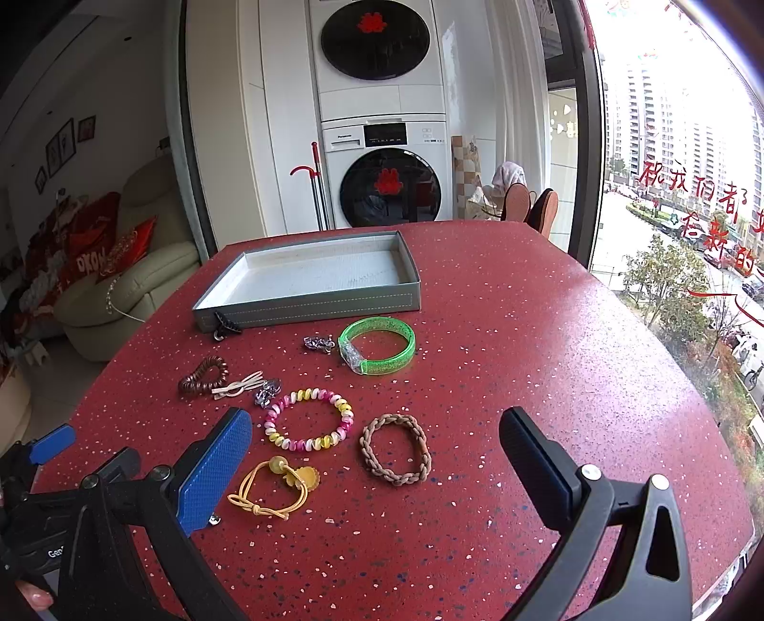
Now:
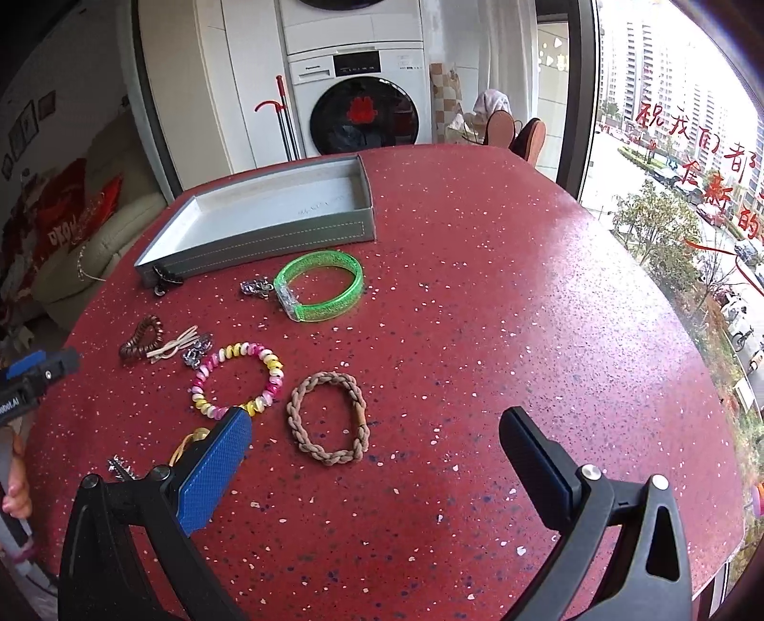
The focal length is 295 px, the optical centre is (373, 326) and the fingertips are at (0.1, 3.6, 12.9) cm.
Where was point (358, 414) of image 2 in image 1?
[421, 446]
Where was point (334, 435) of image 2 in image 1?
[400, 463]
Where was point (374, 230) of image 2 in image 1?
[420, 301]
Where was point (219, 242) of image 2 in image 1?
[279, 301]
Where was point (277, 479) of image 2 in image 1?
[350, 499]
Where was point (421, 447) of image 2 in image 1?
[471, 470]
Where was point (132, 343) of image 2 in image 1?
[192, 379]
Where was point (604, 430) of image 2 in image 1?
[613, 453]
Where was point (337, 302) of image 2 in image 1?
[395, 360]
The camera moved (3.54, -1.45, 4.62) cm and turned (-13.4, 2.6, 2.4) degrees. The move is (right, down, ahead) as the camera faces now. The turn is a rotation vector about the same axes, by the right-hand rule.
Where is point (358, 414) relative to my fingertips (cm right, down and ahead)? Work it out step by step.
In image 1: (421, 446)
Lens distortion: too large to triangulate
Depth ≈ 16.1 cm
Right of the camera ≈ -0.9 cm
Down from the camera ≈ 5.0 cm
Offset = (right, down, depth) - fingertips = (-0.9, 5.0, 16.1) - (0.1, 3.6, 12.9) = (-1.0, 1.4, 3.2) cm
Would closing now pinch that exact spot? no
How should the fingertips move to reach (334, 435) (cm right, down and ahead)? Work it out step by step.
In image 1: (400, 463)
Lens distortion: too large to triangulate
Depth ≈ 16.1 cm
Right of the camera ≈ -2.3 cm
Down from the camera ≈ 6.3 cm
Offset = (right, down, depth) - fingertips = (-2.3, 6.3, 16.1) - (0.1, 3.6, 12.9) = (-2.4, 2.7, 3.2) cm
Would closing now pinch that exact spot? no
